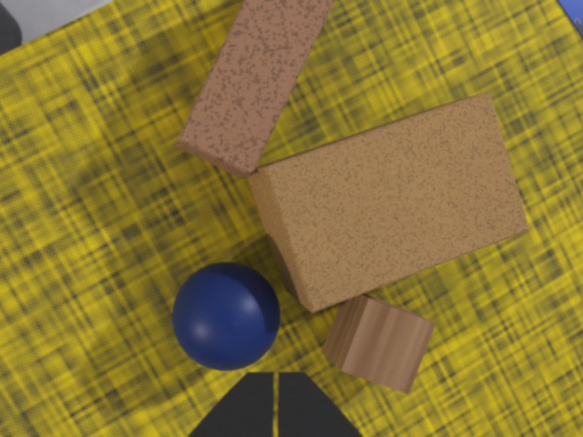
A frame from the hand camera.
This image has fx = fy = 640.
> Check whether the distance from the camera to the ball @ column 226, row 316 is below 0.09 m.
No.
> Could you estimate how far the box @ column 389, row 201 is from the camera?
The camera is 0.218 m from the box @ column 389, row 201.
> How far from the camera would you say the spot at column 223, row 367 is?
0.226 m.
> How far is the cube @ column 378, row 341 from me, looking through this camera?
Its depth is about 0.240 m.
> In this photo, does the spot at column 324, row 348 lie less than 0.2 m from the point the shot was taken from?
No.
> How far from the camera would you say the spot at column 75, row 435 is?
Estimated at 0.248 m.
